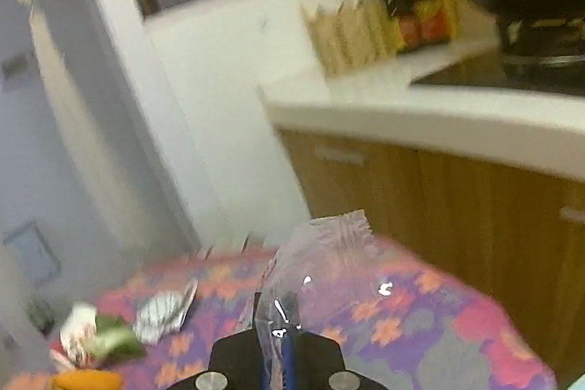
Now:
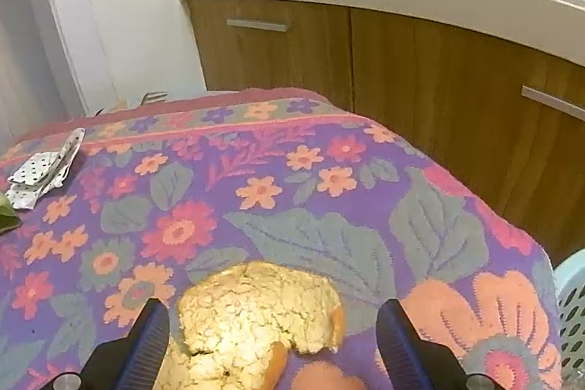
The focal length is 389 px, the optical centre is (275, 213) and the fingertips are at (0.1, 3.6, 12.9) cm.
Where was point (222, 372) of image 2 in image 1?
out of view
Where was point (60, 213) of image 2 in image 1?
[181, 349]
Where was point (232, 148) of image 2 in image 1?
[313, 299]
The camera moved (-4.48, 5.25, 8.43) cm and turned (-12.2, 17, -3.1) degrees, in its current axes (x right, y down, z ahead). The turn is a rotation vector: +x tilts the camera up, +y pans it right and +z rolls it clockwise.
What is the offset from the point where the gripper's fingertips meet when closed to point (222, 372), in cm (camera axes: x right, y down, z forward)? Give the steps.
Match in image 1: out of view, so can't triangulate
Estimated depth ≈ 13.6 cm
Right of the camera ≈ -2.0 cm
Down from the camera ≈ 6.0 cm
Offset = (right, down, depth) - fingertips = (-2.0, 6.0, 13.6) - (0.1, 3.6, 12.9) = (-2.1, 2.4, 0.7) cm
Is that point where the fingertips would close? no
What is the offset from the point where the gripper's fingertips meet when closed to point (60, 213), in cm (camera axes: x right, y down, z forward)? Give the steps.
Match in image 1: (181, 349)
Lens distortion: too large to triangulate
Estimated depth ≈ 26.6 cm
Right of the camera ≈ -16.5 cm
Down from the camera ≈ 0.0 cm
Offset = (right, down, depth) - fingertips = (-16.5, 0.0, 26.6) - (0.1, 3.6, 12.9) = (-16.6, -3.6, 13.7) cm
Is that point where the fingertips would close? no
